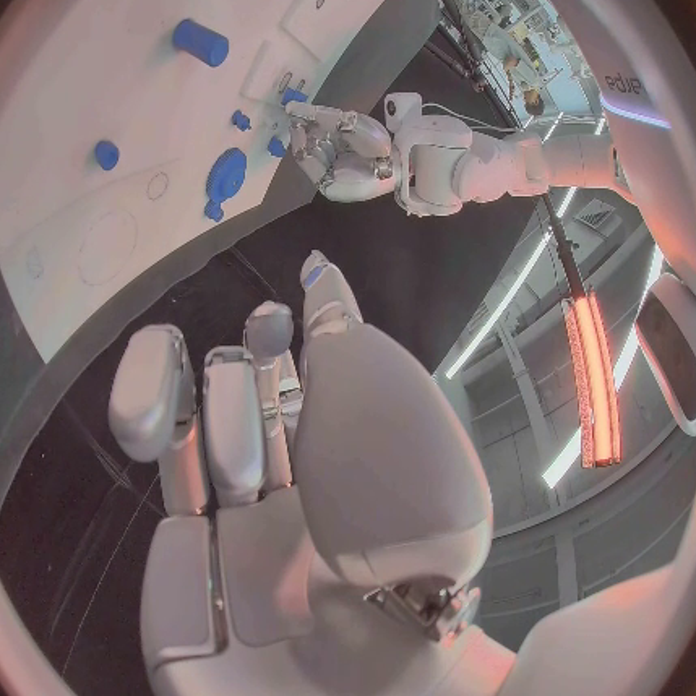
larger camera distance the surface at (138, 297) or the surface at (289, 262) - The surface at (289, 262)
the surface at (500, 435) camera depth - 239.3 cm
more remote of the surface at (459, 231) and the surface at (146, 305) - The surface at (459, 231)
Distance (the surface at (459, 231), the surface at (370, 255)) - 54.1 cm
